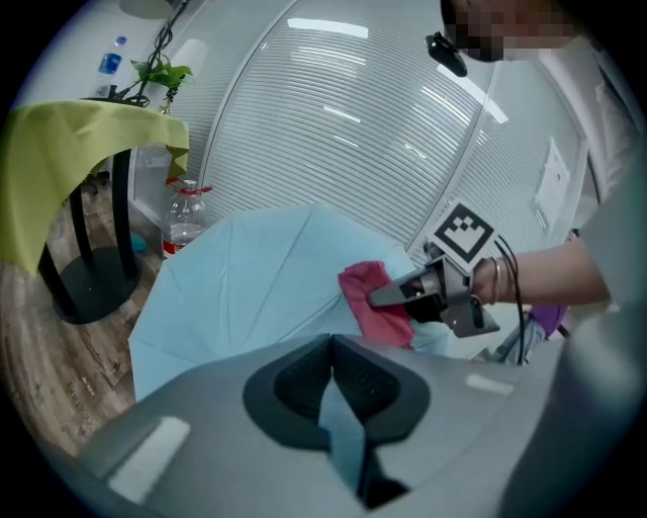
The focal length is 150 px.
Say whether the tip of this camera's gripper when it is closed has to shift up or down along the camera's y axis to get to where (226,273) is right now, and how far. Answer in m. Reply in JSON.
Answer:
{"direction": "up", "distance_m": 0.026}

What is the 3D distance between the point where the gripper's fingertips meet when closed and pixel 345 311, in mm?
122

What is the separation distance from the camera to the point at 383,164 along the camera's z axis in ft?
1.795

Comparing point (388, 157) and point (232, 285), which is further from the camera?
point (388, 157)

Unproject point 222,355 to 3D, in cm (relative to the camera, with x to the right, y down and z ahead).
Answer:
(-13.5, 12.8, 15.9)

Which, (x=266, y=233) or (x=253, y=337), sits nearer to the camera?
(x=253, y=337)

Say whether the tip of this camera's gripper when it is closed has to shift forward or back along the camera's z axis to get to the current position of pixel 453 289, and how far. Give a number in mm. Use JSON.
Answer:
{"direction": "forward", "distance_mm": 26}

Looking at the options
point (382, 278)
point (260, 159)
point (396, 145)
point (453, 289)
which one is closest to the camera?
point (453, 289)

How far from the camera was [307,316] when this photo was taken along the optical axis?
211 millimetres

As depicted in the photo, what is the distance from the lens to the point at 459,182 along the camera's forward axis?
0.504 m

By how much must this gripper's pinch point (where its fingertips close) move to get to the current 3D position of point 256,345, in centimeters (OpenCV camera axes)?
(-9.9, 6.1, 6.4)

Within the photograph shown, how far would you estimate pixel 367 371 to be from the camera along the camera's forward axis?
67 millimetres

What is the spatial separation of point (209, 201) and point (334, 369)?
3.261 ft

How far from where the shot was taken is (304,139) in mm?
550

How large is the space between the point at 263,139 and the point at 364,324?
81.2cm

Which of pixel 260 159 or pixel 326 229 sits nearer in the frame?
pixel 326 229

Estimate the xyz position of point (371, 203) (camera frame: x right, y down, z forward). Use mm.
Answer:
(196, -233, 616)

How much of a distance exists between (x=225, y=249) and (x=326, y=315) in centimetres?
23.9

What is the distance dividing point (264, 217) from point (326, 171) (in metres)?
0.389

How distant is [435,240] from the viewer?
0.487ft

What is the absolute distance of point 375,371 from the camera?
0.062 m

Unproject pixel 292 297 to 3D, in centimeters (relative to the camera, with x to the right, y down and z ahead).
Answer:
(-5.0, 6.1, 22.7)

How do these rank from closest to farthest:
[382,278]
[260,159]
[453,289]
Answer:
[453,289] < [382,278] < [260,159]

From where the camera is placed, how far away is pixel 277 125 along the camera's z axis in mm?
537

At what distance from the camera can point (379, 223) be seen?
63.8cm

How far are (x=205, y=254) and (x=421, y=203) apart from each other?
0.770 m

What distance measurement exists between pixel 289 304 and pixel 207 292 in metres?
0.148
